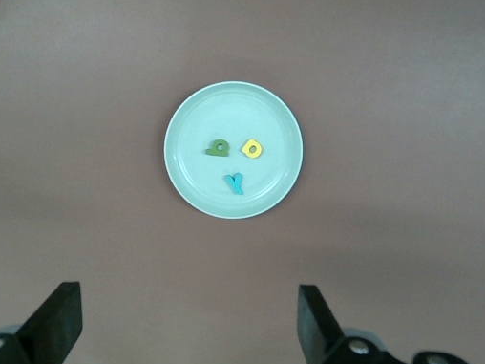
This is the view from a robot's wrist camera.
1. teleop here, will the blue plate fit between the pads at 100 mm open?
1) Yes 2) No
2
